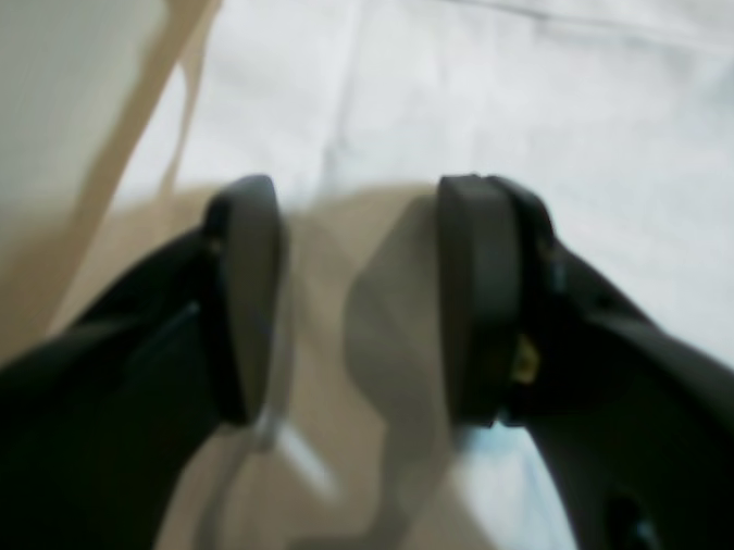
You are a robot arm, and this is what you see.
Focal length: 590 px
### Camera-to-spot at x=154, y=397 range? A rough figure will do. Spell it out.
Eighty millimetres.

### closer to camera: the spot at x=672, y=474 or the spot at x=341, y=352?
The spot at x=672, y=474.

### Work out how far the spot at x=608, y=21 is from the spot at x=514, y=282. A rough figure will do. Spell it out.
Eighty-three millimetres.

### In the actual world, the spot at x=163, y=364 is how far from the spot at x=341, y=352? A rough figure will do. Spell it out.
Fifty-two millimetres.

